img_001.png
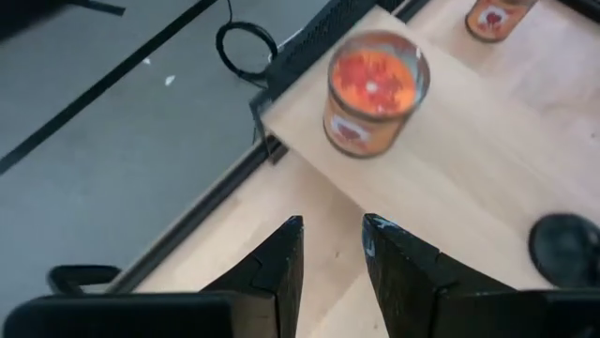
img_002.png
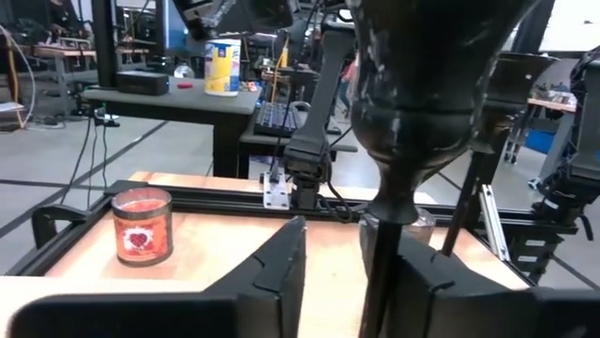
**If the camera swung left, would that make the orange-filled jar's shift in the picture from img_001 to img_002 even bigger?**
no

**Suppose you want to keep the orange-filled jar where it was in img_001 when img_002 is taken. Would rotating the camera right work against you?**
yes

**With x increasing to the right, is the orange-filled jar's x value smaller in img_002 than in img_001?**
yes

